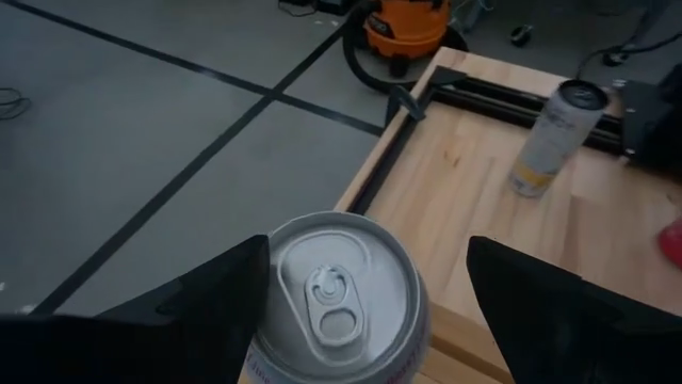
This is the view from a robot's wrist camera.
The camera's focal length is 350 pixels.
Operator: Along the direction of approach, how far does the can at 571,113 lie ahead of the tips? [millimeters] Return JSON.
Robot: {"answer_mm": 292}
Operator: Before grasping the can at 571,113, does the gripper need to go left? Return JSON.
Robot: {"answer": false}
